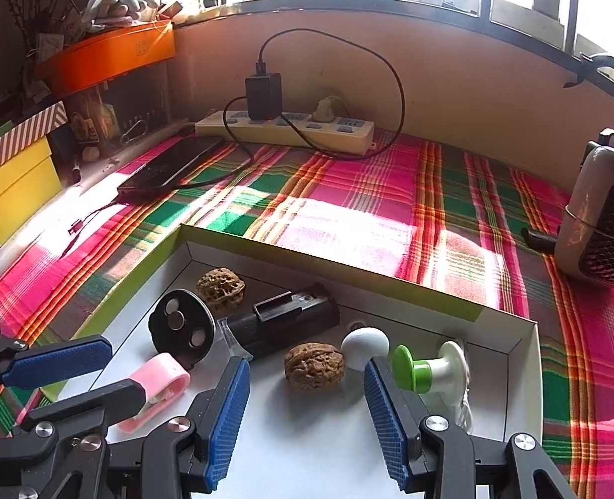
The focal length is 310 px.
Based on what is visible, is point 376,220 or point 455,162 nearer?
point 376,220

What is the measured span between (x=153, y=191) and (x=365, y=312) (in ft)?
0.83

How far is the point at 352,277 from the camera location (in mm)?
176

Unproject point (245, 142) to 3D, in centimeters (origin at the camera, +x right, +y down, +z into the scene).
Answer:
(-8.6, -15.3, 41.0)

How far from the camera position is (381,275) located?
16.7cm

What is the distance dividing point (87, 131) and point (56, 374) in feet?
1.62

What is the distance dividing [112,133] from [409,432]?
562mm

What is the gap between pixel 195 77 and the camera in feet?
1.64

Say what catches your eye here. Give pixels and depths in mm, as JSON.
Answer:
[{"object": "black disc", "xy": [182, 327], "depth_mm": 158}, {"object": "green-and-white spool", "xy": [426, 368], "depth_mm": 131}, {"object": "pink clip", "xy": [154, 390], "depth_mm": 124}, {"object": "dark phone", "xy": [172, 162], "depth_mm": 344}, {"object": "black cylinder", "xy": [287, 317], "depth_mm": 161}, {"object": "white knob", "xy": [364, 345], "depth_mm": 147}]

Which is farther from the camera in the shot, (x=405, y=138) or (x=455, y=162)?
(x=405, y=138)

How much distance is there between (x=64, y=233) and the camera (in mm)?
272

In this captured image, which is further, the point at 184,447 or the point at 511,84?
the point at 511,84

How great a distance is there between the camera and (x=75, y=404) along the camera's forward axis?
0.08 metres

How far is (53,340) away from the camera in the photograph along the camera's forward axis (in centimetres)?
16.8

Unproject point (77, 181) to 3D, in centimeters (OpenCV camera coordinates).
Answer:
(-35.3, -11.9, 37.3)

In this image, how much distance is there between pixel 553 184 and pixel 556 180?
12 mm

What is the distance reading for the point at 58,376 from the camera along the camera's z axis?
0.10m

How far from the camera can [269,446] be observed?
126 mm
